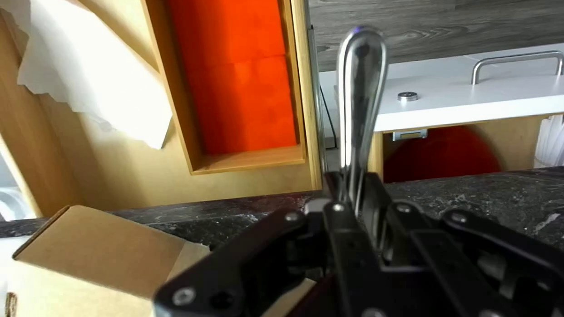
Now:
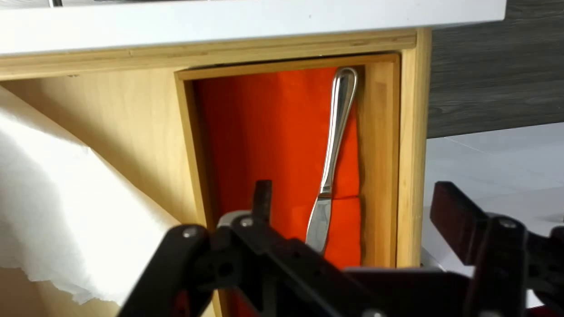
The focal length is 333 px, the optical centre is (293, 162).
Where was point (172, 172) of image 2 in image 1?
[151, 34]
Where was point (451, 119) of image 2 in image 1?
[480, 36]
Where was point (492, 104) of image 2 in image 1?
[529, 20]
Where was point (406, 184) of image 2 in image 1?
[295, 28]
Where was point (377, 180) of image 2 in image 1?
[289, 35]
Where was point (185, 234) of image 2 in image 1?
on the gripper
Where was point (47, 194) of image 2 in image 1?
[73, 47]
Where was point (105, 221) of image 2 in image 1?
[110, 68]
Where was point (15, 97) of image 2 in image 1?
out of view
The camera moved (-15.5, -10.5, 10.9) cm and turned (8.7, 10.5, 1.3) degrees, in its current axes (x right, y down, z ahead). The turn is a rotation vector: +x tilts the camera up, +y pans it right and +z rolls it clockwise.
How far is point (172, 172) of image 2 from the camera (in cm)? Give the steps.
In image 1: (151, 34)
Lens distortion: small
Corrected for the turn = (151, 34) rotated by (-8.7, -10.5, -1.3) degrees = (78, 84)
Shift in x = 78 - 172 = -94 px
Pixels from centre = 78 - 293 = -215 px
Depth = (focal length * move right - pixels from centre * move ahead) / shift = (333 * (-15.5) - (-215) * 10.9) / (-94) = (-5161.5 - (-2343.5)) / (-94) = -2818 / (-94) = 30.0 cm
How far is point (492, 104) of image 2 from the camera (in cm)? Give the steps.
In image 1: (529, 20)
Lens distortion: small
Corrected for the turn = (529, 20) rotated by (-8.7, -10.5, -1.3) degrees = (436, 83)
Shift in x = 436 - 492 = -56 px
Pixels from centre = 436 - 293 = 143 px
Depth = (focal length * move right - pixels from centre * move ahead) / shift = (333 * (-15.5) - 143 * 10.9) / (-56) = (-5161.5 - 1558.7) / (-56) = -6720.2 / (-56) = 120.0 cm
